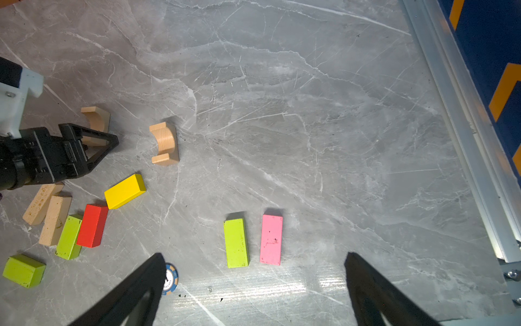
How wide does the lime block seen at (237, 242) measure? Reply in plain English.
Answer:
About 3.1 cm.
Not the length, the width: how wide is the pink block seen at (271, 240)? Reply in plain English.
Answer:
My estimate is 2.8 cm.
The pink block seen at (271, 240) and the lime block seen at (237, 242): distance? Reply in plain English.
Answer:
Close to 4.9 cm.
